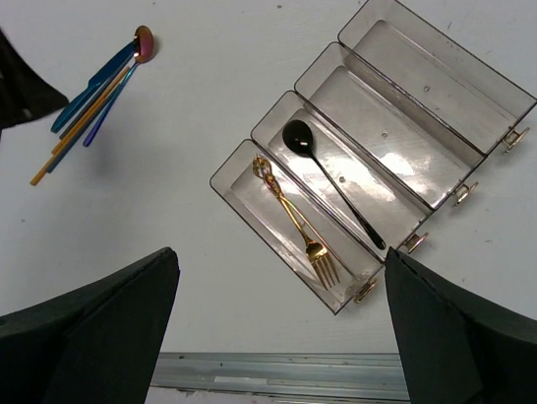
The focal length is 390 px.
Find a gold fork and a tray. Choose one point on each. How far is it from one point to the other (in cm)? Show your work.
Gold fork: at (318, 253), depth ~ 49.8 cm
Tray: at (405, 112), depth ~ 49.2 cm
Offset in the image plane ~ 21.2 cm
Depth offset = 49.8 - 49.2 = 0.6 cm
Total distance = sqrt(offset in the image plane**2 + depth offset**2) = sqrt(21.2**2 + 0.6**2) = 21.2 cm
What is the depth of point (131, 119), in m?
0.59
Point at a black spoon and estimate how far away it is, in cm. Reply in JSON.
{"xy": [298, 137], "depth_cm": 52.2}
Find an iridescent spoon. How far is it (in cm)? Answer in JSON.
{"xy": [145, 41], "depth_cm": 57.6}
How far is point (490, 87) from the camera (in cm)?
46.5
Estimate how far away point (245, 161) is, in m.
0.54
